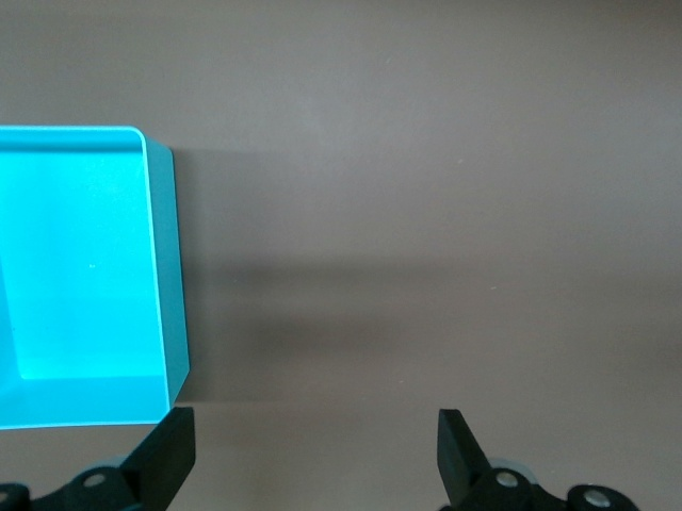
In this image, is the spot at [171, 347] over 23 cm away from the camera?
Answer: yes
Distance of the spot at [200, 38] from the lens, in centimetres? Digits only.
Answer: 48.2
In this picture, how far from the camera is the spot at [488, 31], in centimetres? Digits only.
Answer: 49.8
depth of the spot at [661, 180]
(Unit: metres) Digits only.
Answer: 0.545
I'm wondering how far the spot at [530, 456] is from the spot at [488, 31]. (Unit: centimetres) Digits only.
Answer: 59.4
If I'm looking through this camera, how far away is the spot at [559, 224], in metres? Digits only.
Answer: 0.549
